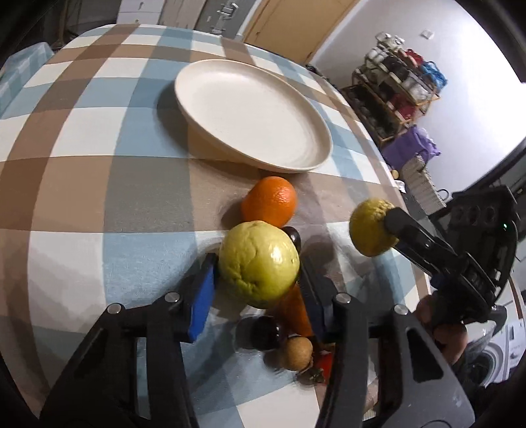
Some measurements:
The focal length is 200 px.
1. narrower than 9 cm, the smooth yellow-green fruit at <258, 256>? (Y/N)
Y
